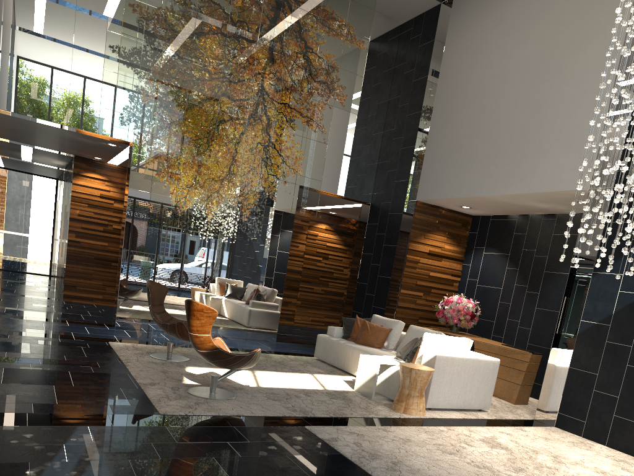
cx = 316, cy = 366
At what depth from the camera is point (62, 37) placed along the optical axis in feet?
23.9

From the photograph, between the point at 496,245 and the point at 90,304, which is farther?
the point at 90,304

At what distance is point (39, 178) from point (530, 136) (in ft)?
45.2

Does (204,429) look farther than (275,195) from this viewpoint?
No

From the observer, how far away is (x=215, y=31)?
7.32m

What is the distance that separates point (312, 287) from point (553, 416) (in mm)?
7821

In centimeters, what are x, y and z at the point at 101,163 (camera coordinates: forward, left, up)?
(1041, 421, 395)

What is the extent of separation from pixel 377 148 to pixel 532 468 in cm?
728

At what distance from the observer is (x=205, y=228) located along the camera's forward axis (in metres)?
7.85

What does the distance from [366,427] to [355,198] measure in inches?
242

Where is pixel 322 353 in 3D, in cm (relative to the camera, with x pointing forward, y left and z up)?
(830, -8, 20)

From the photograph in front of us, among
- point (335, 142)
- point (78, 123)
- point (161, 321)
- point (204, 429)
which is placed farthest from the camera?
point (335, 142)

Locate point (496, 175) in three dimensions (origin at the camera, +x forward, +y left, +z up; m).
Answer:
(7.44, -2.51, 2.66)

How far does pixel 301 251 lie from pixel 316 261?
462 millimetres

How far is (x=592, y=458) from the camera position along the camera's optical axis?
5.25 metres

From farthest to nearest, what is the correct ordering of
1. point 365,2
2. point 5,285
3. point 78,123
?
point 5,285 → point 365,2 → point 78,123

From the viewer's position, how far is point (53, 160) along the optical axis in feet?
37.5

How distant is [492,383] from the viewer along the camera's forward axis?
21.4ft

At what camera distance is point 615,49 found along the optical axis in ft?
19.8

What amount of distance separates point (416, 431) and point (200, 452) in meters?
2.30

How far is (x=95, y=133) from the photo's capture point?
774 centimetres

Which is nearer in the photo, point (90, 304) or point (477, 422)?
point (477, 422)

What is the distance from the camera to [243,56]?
298 inches
